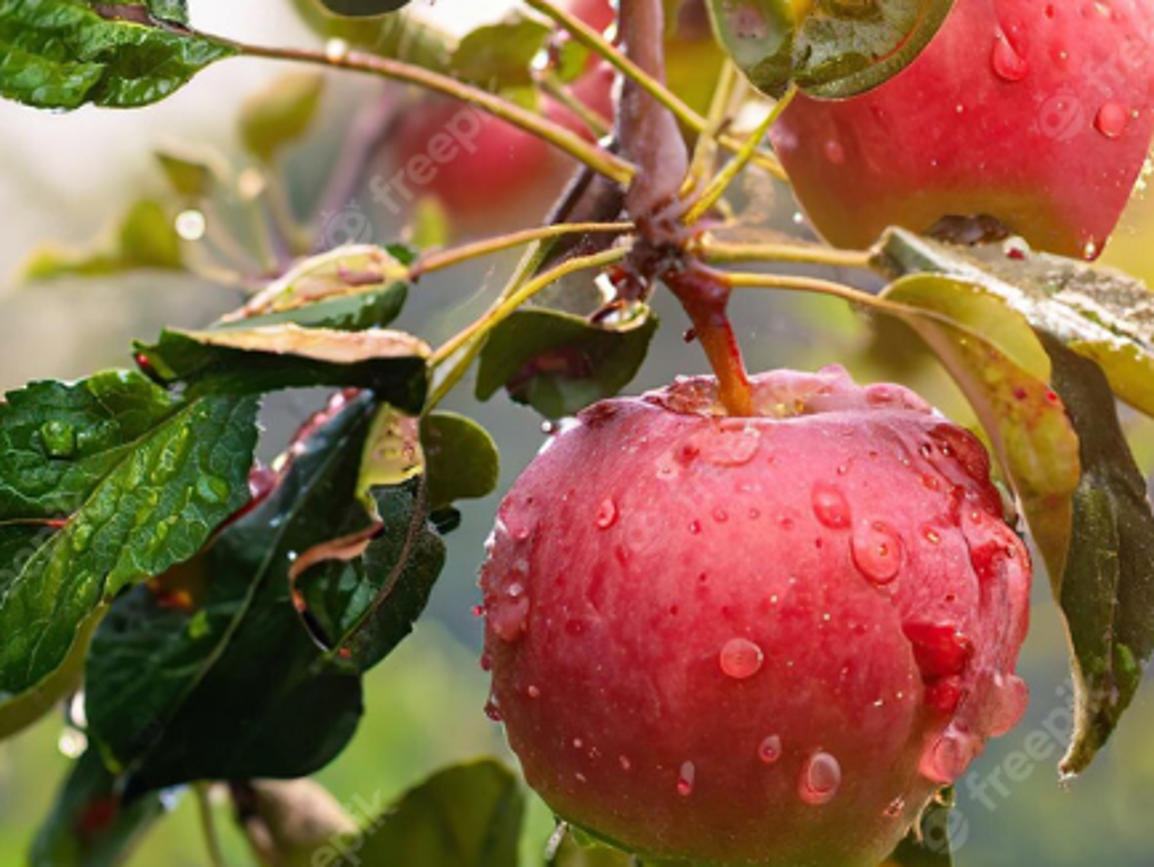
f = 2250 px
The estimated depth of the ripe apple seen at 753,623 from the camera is 0.302 m.
